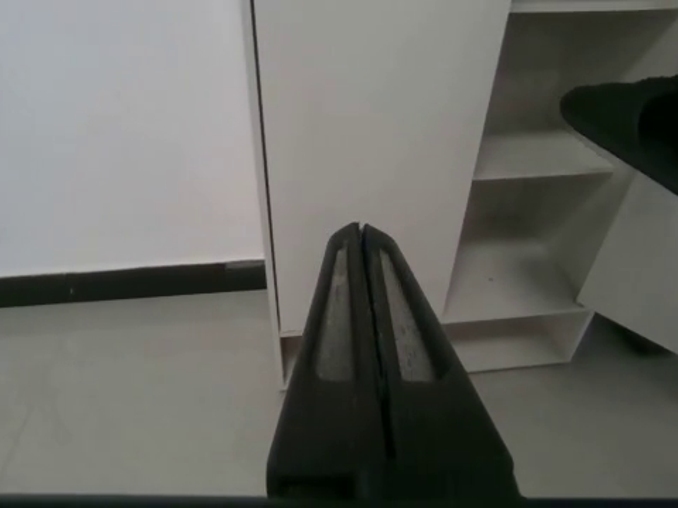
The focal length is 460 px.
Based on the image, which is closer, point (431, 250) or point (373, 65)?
point (373, 65)

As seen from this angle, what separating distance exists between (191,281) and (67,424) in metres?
0.269

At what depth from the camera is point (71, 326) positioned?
27.90 inches

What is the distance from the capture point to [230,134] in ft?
2.098

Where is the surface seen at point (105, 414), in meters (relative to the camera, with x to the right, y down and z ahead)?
(-0.321, 0.220, 0.609)

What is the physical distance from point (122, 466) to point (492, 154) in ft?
1.993

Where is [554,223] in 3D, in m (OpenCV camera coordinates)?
(0.315, -0.045, 0.682)

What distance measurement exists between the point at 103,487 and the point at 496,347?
1.876 feet

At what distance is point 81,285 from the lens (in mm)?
721

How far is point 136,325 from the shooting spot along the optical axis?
2.349ft

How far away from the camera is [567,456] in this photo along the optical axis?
1.972 feet

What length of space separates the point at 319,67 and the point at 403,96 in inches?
3.18

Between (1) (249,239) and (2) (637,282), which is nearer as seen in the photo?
(2) (637,282)

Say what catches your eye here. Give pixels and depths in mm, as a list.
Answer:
- cabinet (382, 127): 428 mm

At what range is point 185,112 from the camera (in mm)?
614

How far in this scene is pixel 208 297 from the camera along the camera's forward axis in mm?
761

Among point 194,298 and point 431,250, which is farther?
point 194,298

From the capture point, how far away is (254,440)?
1.948ft
